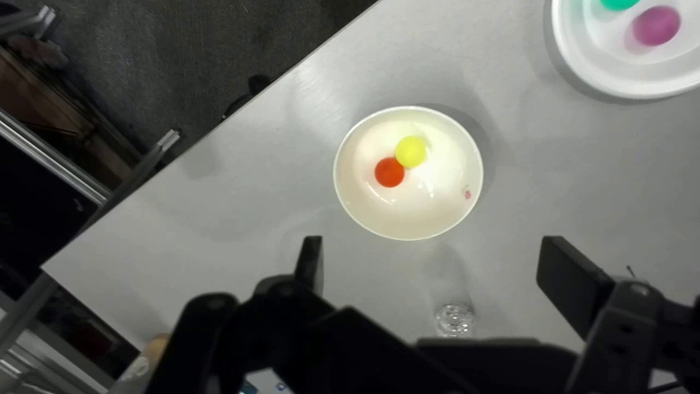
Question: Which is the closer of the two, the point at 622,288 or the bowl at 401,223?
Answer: the point at 622,288

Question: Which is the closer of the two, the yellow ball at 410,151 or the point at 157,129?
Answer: the yellow ball at 410,151

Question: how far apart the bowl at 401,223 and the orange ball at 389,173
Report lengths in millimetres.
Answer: about 71 mm

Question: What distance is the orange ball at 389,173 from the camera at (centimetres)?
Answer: about 51 cm

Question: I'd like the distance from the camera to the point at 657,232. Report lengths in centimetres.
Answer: about 55 cm

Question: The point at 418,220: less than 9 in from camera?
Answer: no

